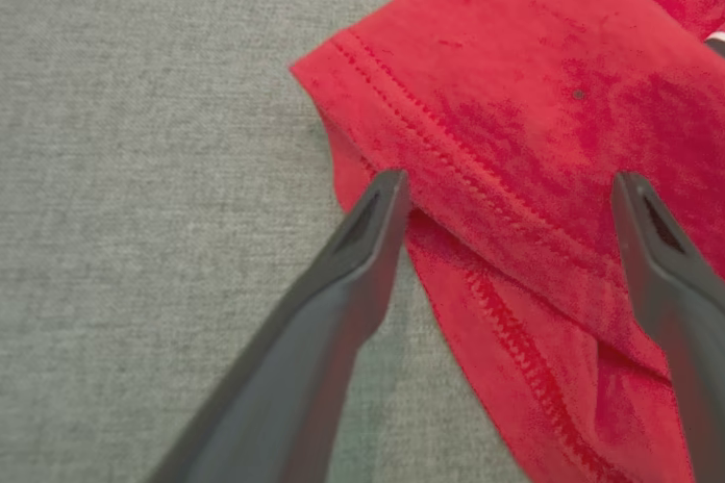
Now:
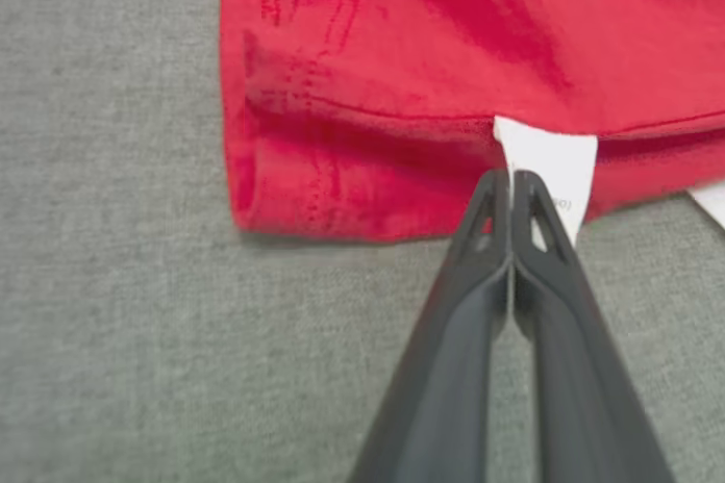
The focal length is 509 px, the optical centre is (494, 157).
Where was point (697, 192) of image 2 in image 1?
out of view
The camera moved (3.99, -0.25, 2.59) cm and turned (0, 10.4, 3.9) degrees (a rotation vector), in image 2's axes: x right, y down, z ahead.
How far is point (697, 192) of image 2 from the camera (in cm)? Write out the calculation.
Match in image 1: out of view, so can't triangulate
Depth by eye ≈ 16.4 cm
